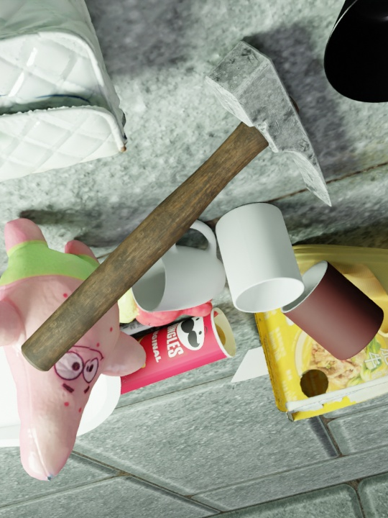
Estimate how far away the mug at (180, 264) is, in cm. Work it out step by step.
Opposite edges: (212, 231), (139, 307)
True size: about 11.5 cm
Apparent size = sqrt((212 - 139)^2 + (307 - 231)^2) = 105 px
Focal length: about 660 px
Depth = focal length * true size / apparent size = 660 * 11.5 / 105 = 72.3 cm
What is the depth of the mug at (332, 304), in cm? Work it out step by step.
Opposite edges: (302, 275), (374, 337)
True size: about 10.4 cm
Apparent size = sqrt((374 - 302)^2 + (337 - 275)^2) = 95 px
Depth = focal length * true size / apparent size = 660 * 10.4 / 95 = 72.3 cm
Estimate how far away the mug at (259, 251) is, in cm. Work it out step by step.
Opposite edges: (245, 204), (271, 310)
True size: about 11.7 cm
Apparent size = sqrt((271 - 245)^2 + (310 - 204)^2) = 109 px
Depth = focal length * true size / apparent size = 660 * 11.7 / 109 = 70.8 cm
